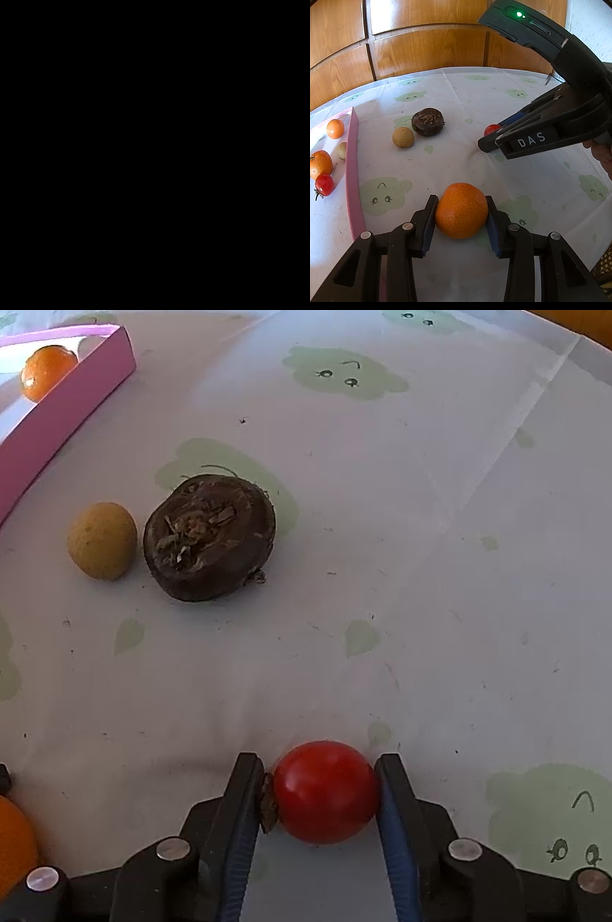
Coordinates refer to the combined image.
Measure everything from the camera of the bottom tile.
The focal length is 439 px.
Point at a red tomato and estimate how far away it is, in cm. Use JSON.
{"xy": [325, 790], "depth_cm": 10.3}
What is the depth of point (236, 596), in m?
0.144
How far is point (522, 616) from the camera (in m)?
0.141
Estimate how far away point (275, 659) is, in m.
0.136
